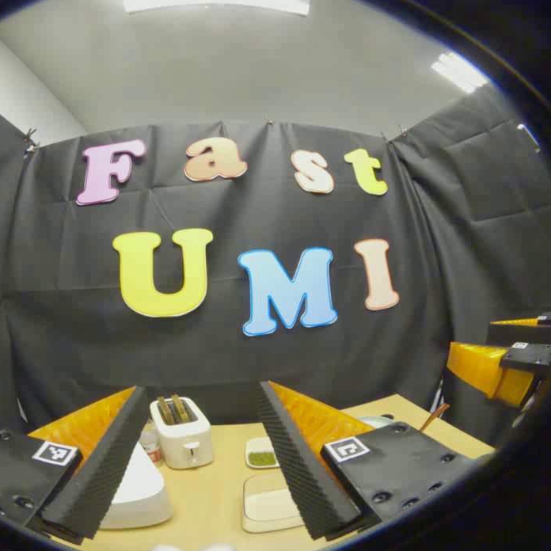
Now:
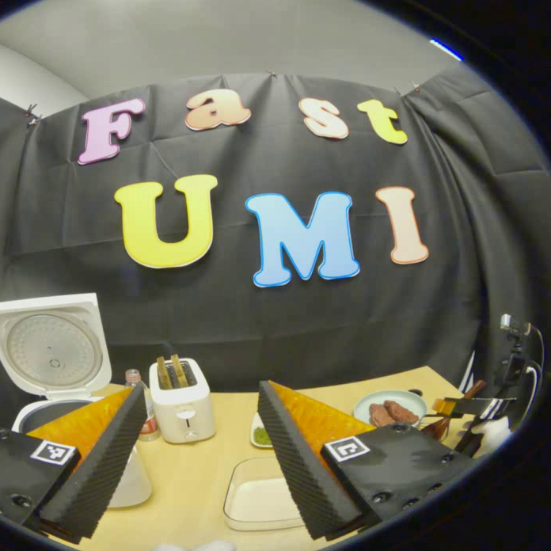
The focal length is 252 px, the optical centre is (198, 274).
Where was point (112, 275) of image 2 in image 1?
[107, 319]
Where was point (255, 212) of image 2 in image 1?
[246, 268]
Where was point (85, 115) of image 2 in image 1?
[85, 151]
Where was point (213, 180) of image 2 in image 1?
[209, 235]
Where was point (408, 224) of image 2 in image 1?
[381, 273]
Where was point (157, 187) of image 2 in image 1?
[155, 238]
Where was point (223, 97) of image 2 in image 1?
[222, 147]
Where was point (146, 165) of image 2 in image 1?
[145, 214]
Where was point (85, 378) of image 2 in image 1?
hidden
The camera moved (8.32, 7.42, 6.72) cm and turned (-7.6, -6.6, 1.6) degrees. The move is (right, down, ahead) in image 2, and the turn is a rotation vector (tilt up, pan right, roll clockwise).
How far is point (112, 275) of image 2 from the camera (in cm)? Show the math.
In image 1: (107, 319)
Lens distortion: too large to triangulate
Depth ≈ 85.0 cm
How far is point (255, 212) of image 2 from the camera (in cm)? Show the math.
In image 1: (246, 268)
Lens distortion: too large to triangulate
Depth ≈ 77.6 cm
